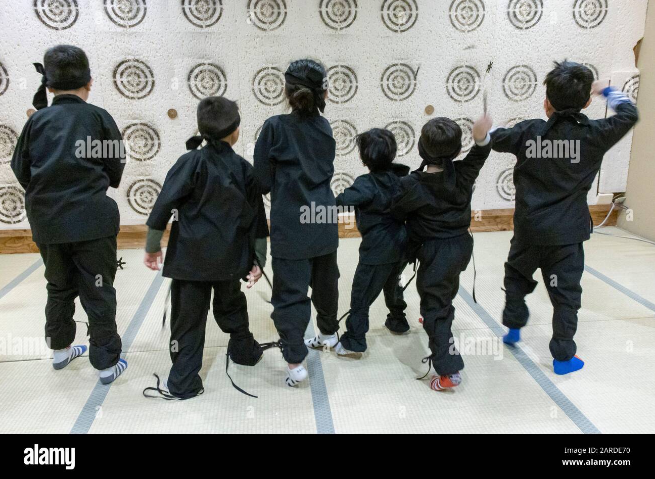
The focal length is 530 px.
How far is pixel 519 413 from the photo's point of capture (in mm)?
1635

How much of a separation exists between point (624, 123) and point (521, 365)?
2.87 ft

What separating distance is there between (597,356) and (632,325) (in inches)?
13.0

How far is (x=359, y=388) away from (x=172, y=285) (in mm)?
698

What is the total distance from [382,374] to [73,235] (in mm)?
1115

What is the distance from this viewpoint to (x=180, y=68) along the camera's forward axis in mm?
2829

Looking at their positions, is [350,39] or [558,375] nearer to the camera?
[558,375]

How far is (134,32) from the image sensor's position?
2.75 m

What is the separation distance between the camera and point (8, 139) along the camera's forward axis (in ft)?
9.38

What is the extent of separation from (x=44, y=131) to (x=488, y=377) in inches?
64.7

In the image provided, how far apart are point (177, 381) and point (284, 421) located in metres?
0.38

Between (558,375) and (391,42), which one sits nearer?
(558,375)

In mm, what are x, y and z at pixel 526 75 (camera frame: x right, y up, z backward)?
(1129, 931, -3026)

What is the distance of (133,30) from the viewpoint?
2747mm

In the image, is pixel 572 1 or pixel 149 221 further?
pixel 572 1

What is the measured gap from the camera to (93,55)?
2.77 meters

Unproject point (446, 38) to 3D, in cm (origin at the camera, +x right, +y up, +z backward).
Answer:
(66, 111, -294)

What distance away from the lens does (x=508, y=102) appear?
10.1 feet

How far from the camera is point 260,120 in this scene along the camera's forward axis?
9.71ft

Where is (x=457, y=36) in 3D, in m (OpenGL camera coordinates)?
(0.72, 1.12, -2.94)

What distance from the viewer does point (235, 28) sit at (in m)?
2.80
